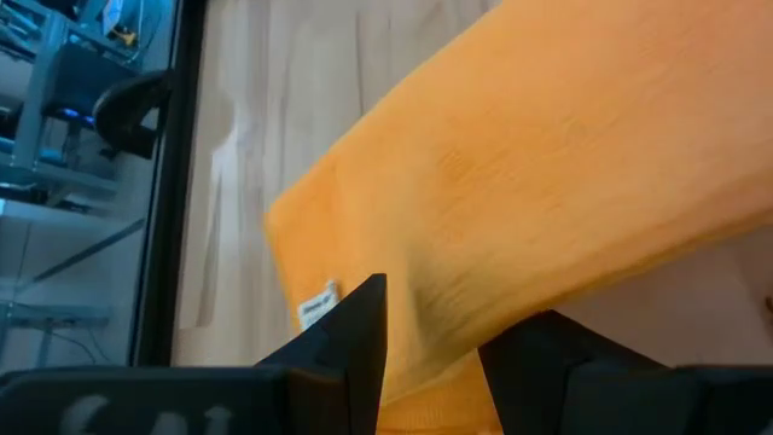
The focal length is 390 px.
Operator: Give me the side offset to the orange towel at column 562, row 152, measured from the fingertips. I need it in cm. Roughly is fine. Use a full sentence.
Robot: The sideways correction needed to align the end effector with the orange towel is 4 cm to the right.
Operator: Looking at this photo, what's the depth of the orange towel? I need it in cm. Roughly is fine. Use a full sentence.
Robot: The distance between the lens and the orange towel is 11 cm.
